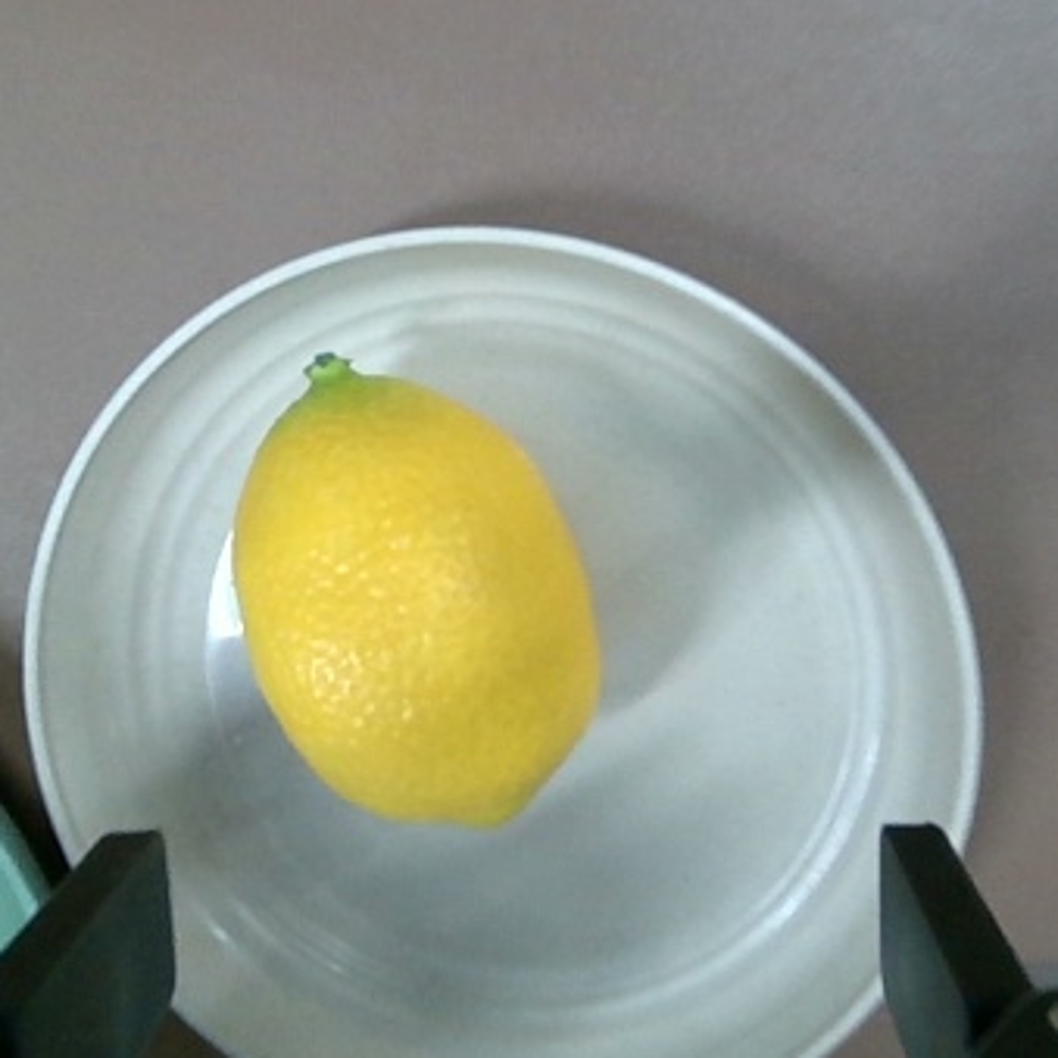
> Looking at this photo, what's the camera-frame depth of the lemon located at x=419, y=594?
Around 21 cm.
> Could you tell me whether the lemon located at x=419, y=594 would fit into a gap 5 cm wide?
Nope.
